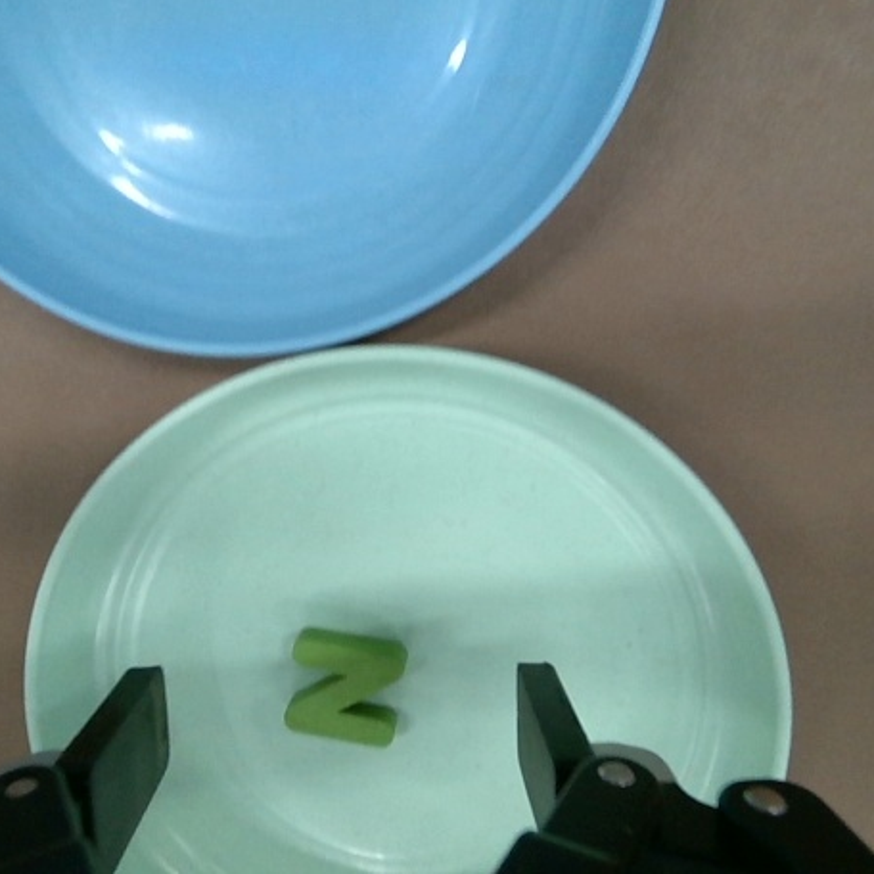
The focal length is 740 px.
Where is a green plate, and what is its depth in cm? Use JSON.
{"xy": [453, 505], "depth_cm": 20.2}
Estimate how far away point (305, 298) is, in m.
0.187
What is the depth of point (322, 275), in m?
0.189
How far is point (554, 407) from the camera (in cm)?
18.2
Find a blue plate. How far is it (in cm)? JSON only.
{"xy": [253, 154], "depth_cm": 19.3}
